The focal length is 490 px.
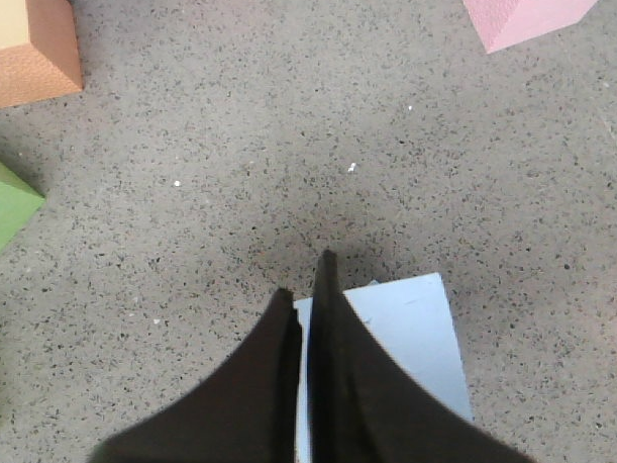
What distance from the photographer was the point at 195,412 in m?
0.07

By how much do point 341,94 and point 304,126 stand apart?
3.2cm

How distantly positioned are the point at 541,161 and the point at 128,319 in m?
0.26

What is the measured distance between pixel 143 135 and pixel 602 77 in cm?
28.8

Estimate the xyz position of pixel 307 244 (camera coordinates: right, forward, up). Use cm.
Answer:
(-0.1, 29.5, -0.7)

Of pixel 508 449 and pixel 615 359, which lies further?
pixel 615 359

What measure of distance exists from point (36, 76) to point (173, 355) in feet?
0.58

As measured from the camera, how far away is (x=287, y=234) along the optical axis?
0.30m

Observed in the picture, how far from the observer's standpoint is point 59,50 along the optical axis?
0.29 meters

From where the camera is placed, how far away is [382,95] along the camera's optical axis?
0.31 metres

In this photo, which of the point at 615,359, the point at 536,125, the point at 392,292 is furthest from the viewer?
the point at 536,125

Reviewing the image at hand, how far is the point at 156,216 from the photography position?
300 millimetres

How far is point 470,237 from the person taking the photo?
0.959ft

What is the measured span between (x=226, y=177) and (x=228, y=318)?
8.5 centimetres

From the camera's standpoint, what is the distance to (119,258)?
0.30m

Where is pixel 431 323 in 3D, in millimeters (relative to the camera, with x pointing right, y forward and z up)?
(42, 170, -31)

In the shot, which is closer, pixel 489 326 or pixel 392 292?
pixel 392 292

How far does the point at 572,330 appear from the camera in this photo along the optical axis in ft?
0.92

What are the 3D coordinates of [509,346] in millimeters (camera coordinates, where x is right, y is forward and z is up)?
(113, 281, -64)

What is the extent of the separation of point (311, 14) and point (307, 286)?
0.577 feet

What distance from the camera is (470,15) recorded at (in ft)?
1.03

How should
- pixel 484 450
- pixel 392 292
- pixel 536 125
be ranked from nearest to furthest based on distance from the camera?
pixel 484 450 < pixel 392 292 < pixel 536 125
